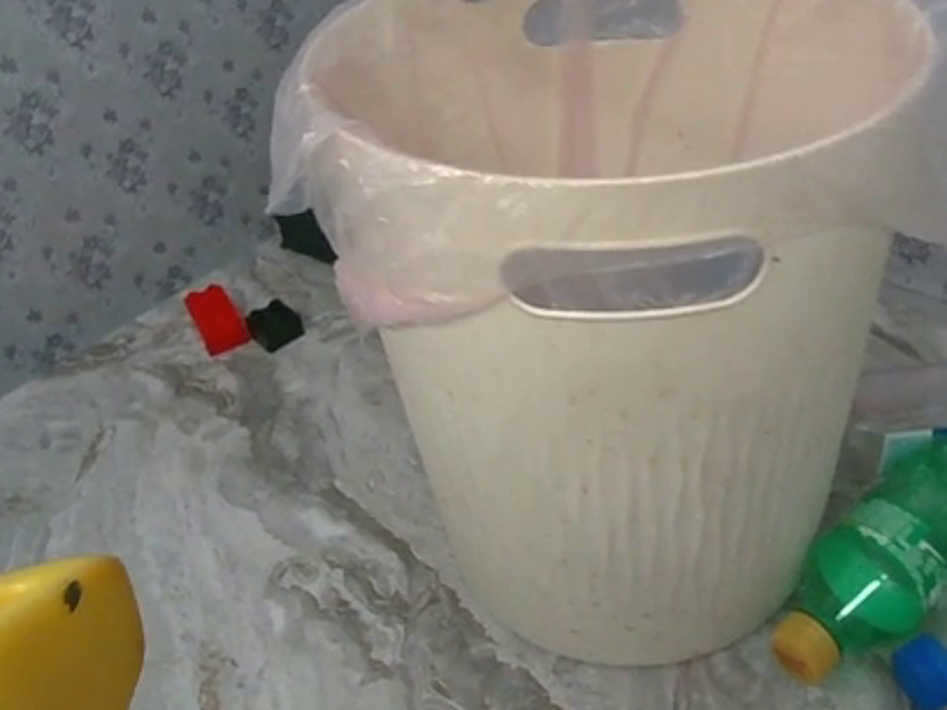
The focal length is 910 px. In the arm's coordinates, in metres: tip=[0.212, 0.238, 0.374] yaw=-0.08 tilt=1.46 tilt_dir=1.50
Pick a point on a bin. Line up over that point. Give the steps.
Bin: pixel (609, 191)
Spot straight below the gripper: below the image
Offset right in the image ≈ 0.006 m
Offset up in the image ≈ 0.187 m
Image right, in the arm's axes = (cos(yaw), sin(yaw)) = (cos(-0.08), sin(-0.08)) = (0.997, -0.080)
Image up, in the arm's axes = (-sin(yaw), cos(yaw)) = (0.080, 0.997)
Move = offset right × image right + offset up × image up = 0.006 × (0.997, -0.080) + 0.187 × (0.080, 0.997) = (0.021, 0.186) m
Goal = tip + move = (0.212, 0.238) + (0.021, 0.186) = (0.233, 0.424) m
Length of the move = √(0.021² + 0.186²) = 0.187 m
Lined up before the move (within 0.02 m)? 0.187 ≥ 0.02, so no
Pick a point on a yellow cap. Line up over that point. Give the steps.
Yellow cap: pixel (806, 650)
Spot straight below the gripper: below the image
Offset right in the image ≈ 0.080 m
Offset up in the image ≈ 0.199 m
Image right, in the arm's axes = (cos(yaw), sin(yaw)) = (cos(-0.08), sin(-0.08)) = (0.997, -0.080)
Image up, in the arm's axes = (-sin(yaw), cos(yaw)) = (0.080, 0.997)
Move = offset right × image right + offset up × image up = 0.080 × (0.997, -0.080) + 0.199 × (0.080, 0.997) = (0.096, 0.192) m
Goal = tip + move = (0.212, 0.238) + (0.096, 0.192) = (0.308, 0.430) m
Length of the move = √(0.096² + 0.192²) = 0.215 m
Lined up before the move (within 0.02 m)? 0.215 ≥ 0.02, so no
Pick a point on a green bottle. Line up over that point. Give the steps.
Green bottle: pixel (873, 576)
Spot straight below the gripper: below the image
Offset right in the image ≈ 0.119 m
Offset up in the image ≈ 0.229 m
Image right, in the arm's axes = (cos(yaw), sin(yaw)) = (cos(-0.08), sin(-0.08)) = (0.997, -0.080)
Image up, in the arm's axes = (-sin(yaw), cos(yaw)) = (0.080, 0.997)
Move = offset right × image right + offset up × image up = 0.119 × (0.997, -0.080) + 0.229 × (0.080, 0.997) = (0.137, 0.219) m
Goal = tip + move = (0.212, 0.238) + (0.137, 0.219) = (0.349, 0.457) m
Length of the move = √(0.137² + 0.219²) = 0.258 m
Lined up before the move (within 0.02 m)? 0.258 ≥ 0.02, so no
